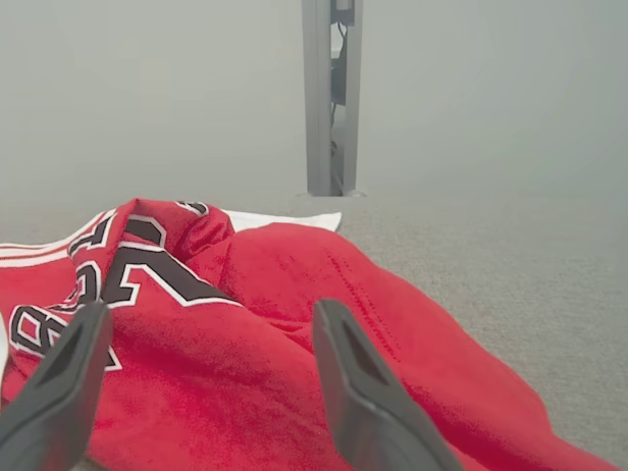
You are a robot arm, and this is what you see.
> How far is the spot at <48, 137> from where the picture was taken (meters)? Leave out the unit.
0.792
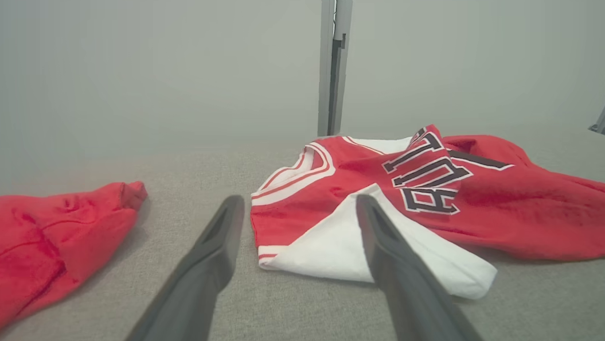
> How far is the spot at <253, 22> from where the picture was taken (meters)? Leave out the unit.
0.649
